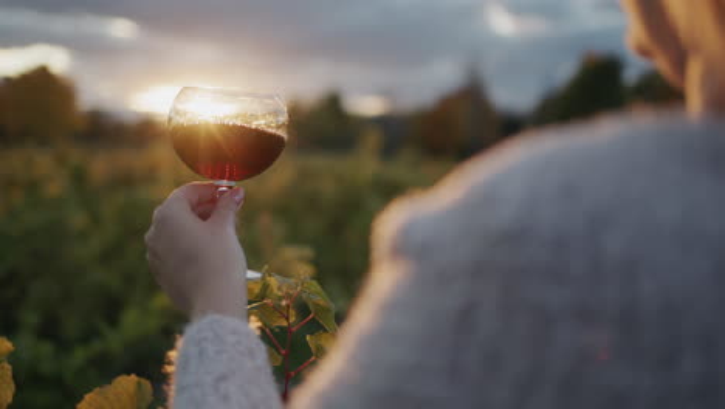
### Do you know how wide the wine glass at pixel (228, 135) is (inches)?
My estimate is 4.1 inches.

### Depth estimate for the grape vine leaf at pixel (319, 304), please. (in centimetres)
The depth is 72.4 centimetres.

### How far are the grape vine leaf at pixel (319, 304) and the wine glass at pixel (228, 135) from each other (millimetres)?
It's about 191 millimetres.

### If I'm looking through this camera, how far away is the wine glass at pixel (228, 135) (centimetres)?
Roughly 82.1 centimetres.

